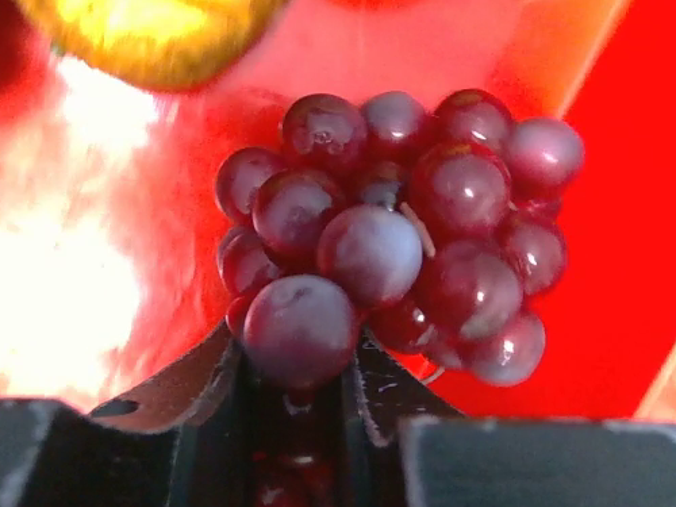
<question>Give the 3D distance separating point (x=200, y=387) and point (x=54, y=363). Give it in mm.</question>
<answer>97 mm</answer>
<question>Give the 3D distance separating point (x=191, y=219) and point (x=194, y=284). Give it in mm.</question>
<answer>20 mm</answer>
<question>Give the 3D distance separating point (x=521, y=219) and point (x=75, y=173). Give it in mm.</question>
<answer>119 mm</answer>
